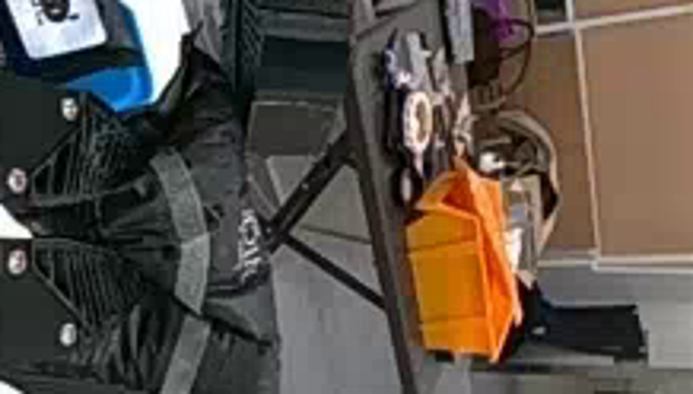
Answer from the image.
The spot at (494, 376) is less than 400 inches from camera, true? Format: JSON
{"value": true}
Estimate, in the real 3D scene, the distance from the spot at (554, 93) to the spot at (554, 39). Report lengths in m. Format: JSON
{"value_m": 0.257}
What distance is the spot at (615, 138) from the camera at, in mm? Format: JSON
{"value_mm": 3301}
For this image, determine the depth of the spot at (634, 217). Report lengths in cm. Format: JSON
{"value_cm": 341.6}
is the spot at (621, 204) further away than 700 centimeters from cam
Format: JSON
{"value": false}
